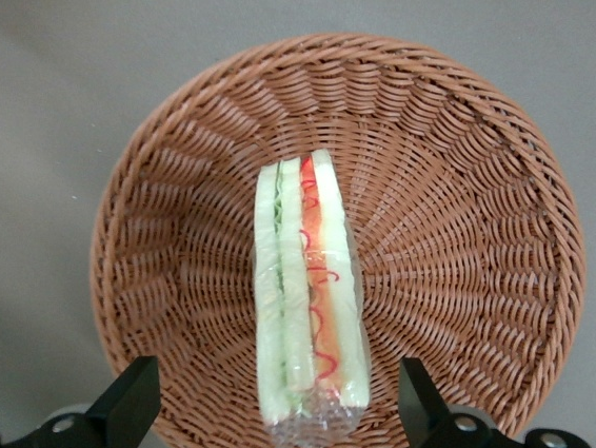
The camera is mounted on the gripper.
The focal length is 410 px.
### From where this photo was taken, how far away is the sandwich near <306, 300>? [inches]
Approximately 7.5 in.

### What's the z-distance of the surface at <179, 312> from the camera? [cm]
Approximately 28.9 cm.

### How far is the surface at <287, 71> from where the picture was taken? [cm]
Approximately 22.8 cm.

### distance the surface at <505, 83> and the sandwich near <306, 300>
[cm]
Approximately 20.6 cm.

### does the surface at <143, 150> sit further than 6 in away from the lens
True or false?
True.

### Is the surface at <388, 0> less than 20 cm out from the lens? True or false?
False.

